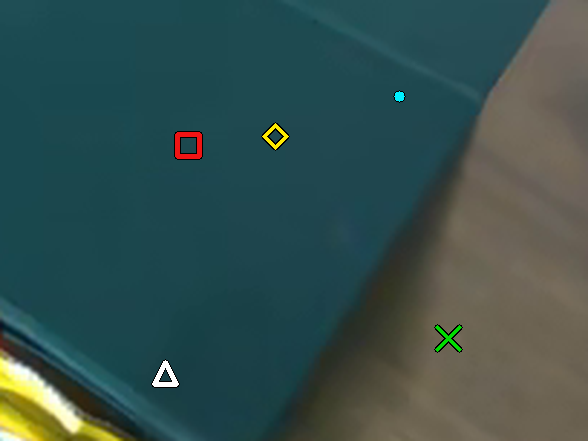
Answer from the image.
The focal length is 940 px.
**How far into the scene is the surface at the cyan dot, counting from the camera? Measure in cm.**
36.8 centimeters

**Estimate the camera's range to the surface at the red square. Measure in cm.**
32.7 centimeters

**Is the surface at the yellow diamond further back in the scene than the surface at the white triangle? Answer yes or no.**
Yes

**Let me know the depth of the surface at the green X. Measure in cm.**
35.7 centimeters

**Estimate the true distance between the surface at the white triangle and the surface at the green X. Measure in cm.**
12.3 centimeters

